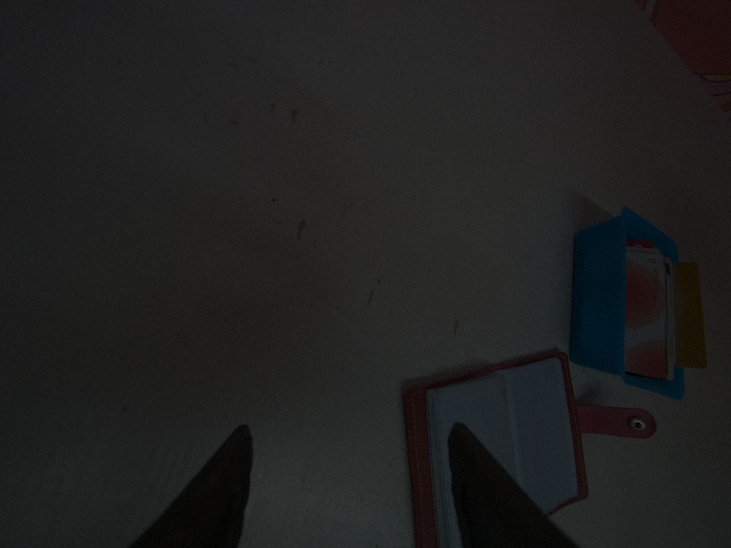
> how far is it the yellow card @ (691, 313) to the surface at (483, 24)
29.0 centimetres.
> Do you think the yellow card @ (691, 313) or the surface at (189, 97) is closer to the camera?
The surface at (189, 97).
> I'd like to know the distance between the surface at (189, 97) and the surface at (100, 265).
8.8 centimetres.
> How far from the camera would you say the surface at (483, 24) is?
26.9 centimetres.
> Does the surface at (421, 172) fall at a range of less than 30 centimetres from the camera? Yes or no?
Yes.
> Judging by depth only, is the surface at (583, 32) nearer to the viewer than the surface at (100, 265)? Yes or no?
No.
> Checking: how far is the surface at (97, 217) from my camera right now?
12.9 centimetres.
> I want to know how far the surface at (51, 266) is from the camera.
12.0 centimetres.
